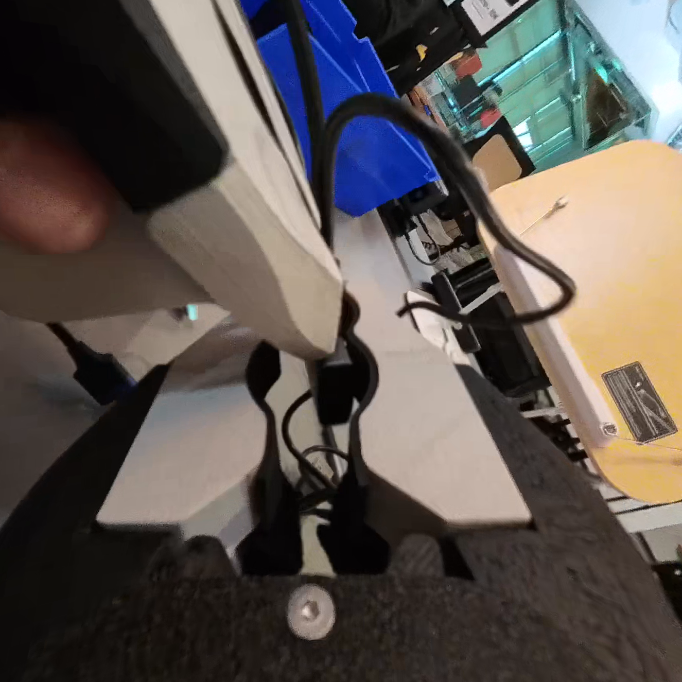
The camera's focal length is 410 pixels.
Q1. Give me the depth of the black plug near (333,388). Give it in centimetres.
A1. 10.7

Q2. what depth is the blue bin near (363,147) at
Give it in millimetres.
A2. 354

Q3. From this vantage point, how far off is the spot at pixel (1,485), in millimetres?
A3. 116

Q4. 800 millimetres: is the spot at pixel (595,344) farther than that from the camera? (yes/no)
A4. No

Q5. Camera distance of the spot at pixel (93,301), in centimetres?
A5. 7.1

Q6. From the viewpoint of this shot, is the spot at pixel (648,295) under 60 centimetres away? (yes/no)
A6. Yes

